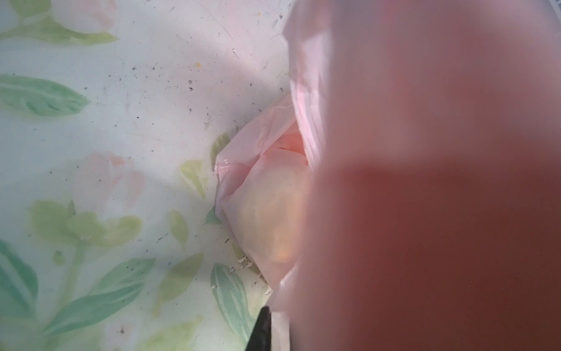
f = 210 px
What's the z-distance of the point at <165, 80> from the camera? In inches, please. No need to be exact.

7 in

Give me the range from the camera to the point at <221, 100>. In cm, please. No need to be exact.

21 cm

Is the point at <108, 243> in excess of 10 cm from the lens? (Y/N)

Y

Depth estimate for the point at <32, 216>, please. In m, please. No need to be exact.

0.12 m

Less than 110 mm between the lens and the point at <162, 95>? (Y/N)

N

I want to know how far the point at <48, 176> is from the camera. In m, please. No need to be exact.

0.13 m

